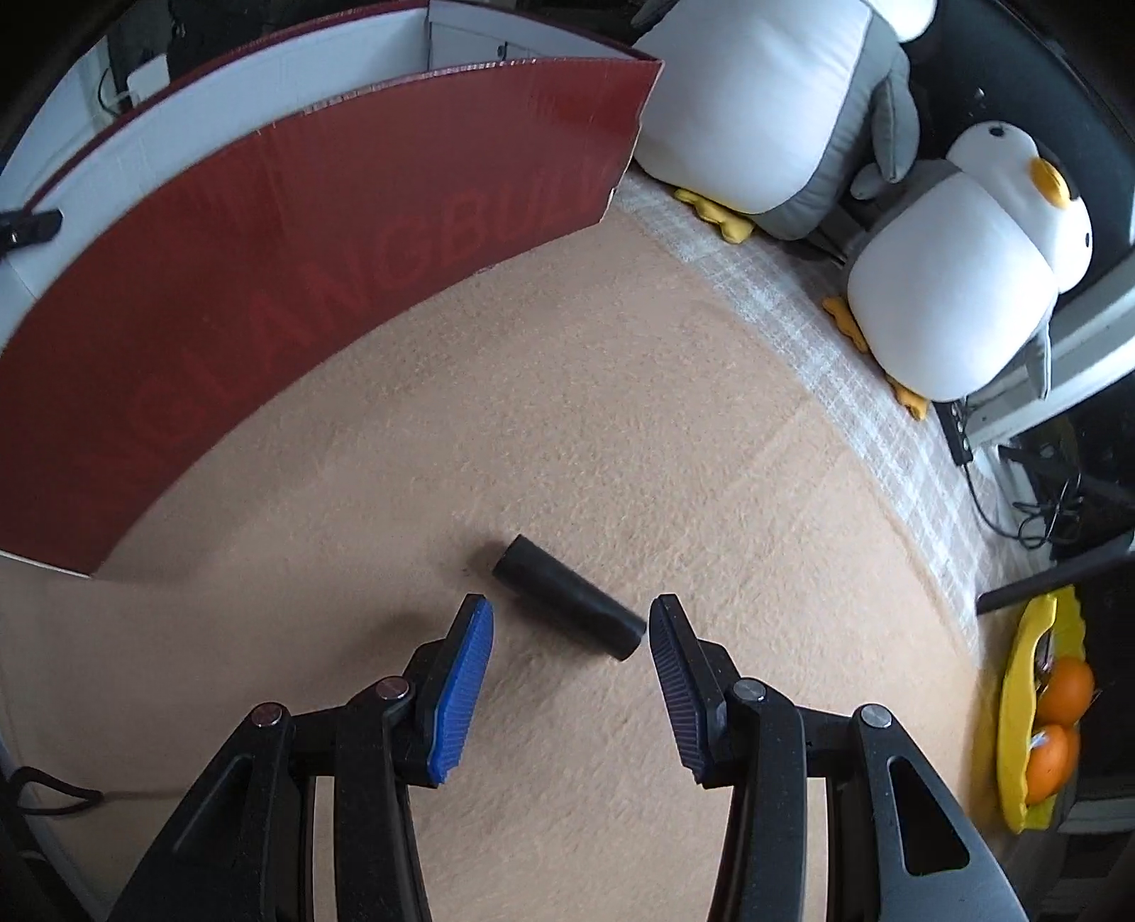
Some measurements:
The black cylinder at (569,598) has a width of 1.6cm.
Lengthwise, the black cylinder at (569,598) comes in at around 4.8cm.
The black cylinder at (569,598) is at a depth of 12.5cm.
